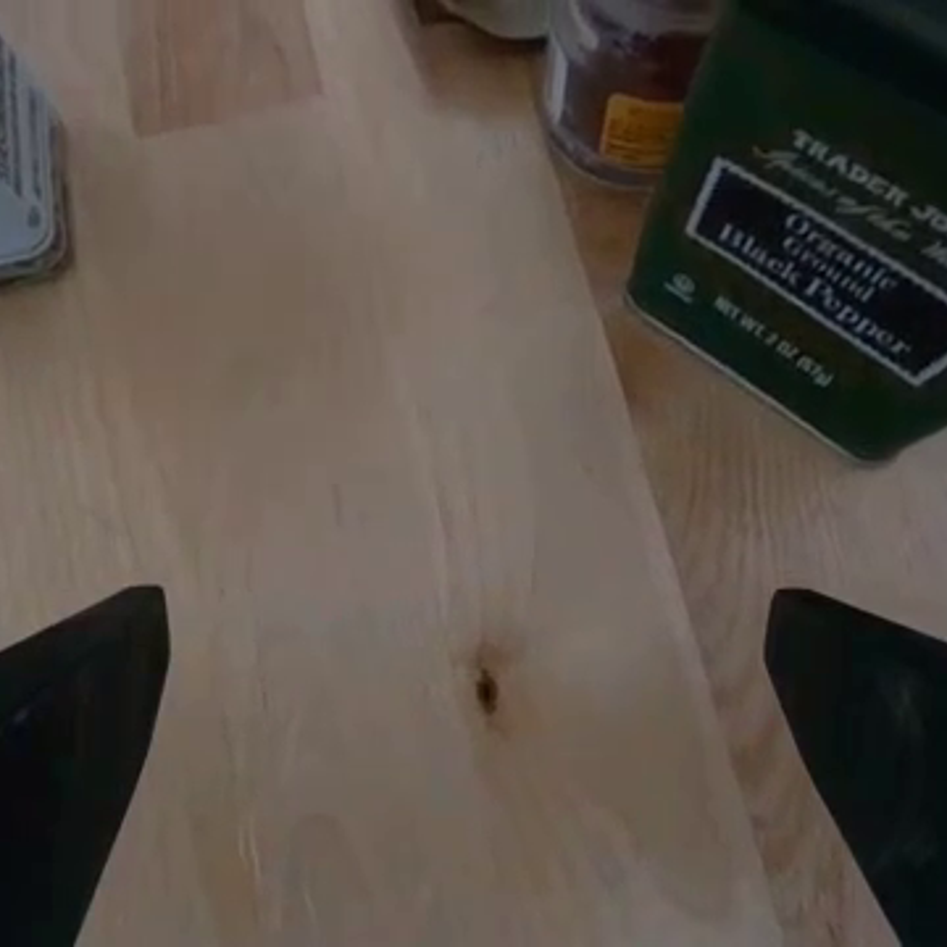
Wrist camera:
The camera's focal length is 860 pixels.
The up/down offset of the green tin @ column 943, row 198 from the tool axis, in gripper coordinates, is 5.3 centimeters up.
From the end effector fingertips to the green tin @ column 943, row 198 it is 7.5 centimeters.
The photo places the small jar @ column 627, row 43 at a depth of 13.7 centimeters.
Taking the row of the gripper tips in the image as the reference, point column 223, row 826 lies below it.
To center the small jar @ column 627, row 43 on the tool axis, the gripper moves 2.7 centimeters right and 7.5 centimeters up.
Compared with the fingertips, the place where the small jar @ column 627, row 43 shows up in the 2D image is higher.
